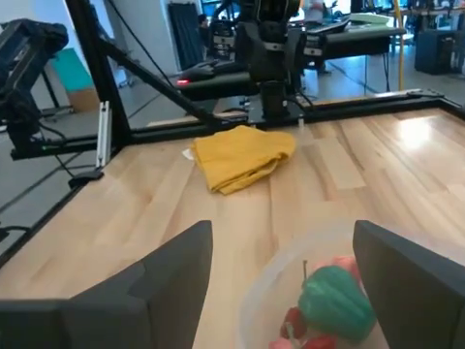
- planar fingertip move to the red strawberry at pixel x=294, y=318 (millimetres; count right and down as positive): (16, 127)
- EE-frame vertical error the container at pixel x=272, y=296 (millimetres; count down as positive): 148
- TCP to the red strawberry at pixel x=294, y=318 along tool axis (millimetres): 88
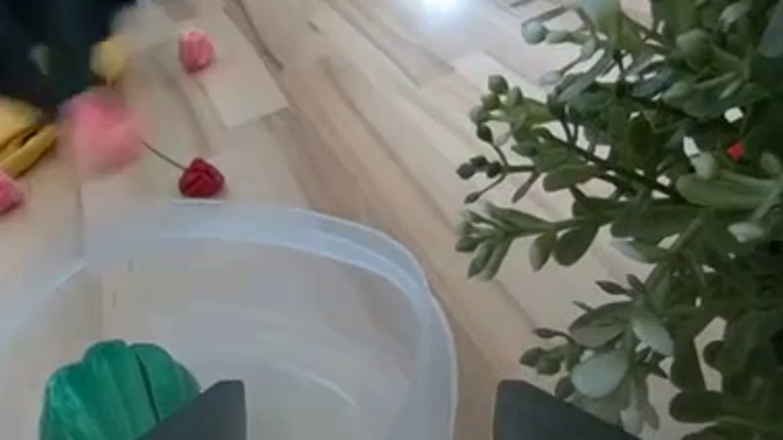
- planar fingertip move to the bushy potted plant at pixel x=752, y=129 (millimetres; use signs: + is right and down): (55, -42)
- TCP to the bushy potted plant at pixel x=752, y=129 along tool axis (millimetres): 8
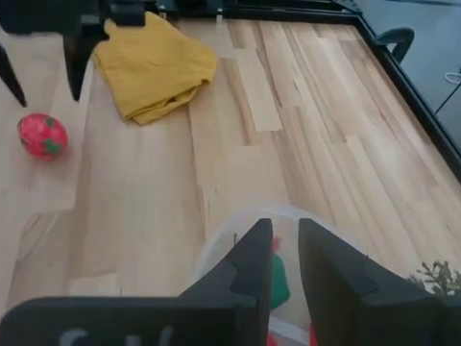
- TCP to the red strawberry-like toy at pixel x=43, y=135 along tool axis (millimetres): 241
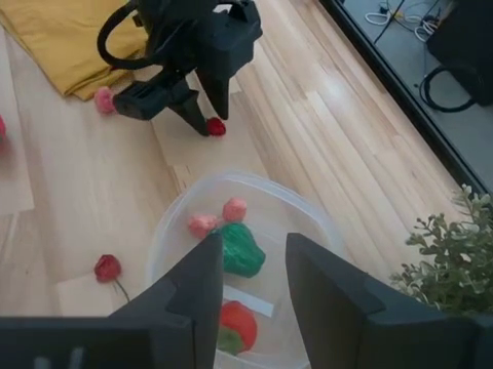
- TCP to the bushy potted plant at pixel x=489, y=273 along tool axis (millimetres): 92
